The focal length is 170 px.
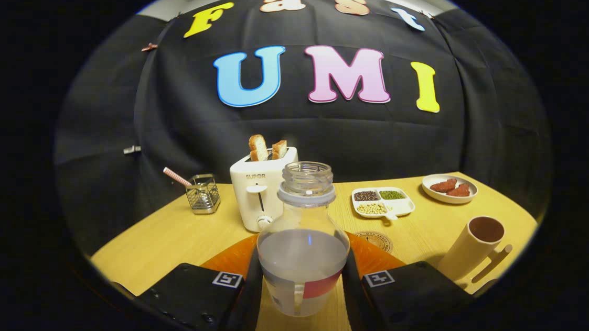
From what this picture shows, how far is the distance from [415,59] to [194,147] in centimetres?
115.2

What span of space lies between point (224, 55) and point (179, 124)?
1.331 ft

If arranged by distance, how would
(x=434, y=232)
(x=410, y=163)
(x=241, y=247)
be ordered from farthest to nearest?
(x=410, y=163)
(x=434, y=232)
(x=241, y=247)

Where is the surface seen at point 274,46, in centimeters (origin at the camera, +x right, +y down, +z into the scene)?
(-9.5, -57.4, 55.4)

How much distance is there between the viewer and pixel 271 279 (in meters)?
0.092

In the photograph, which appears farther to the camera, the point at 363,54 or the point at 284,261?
the point at 363,54

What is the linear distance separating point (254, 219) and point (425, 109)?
2.771 ft

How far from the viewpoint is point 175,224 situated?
337 mm

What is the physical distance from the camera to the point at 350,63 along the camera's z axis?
561 millimetres

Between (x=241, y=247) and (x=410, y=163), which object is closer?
(x=241, y=247)

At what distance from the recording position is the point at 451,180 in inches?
15.66

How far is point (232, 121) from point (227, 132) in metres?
0.055

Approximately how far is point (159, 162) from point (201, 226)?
566mm

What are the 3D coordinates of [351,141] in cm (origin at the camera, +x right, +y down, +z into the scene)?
(21.9, -10.7, 63.6)

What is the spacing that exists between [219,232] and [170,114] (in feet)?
2.174

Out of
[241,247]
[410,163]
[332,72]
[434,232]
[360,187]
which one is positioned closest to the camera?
[241,247]

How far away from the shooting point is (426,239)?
21.8 cm

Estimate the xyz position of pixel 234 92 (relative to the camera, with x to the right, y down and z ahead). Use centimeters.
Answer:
(-24.6, -33.3, 60.3)

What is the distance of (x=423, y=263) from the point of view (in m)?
0.060

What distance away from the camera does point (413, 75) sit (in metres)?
0.551

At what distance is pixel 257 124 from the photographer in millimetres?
634

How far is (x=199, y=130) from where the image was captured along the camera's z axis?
62.8 centimetres
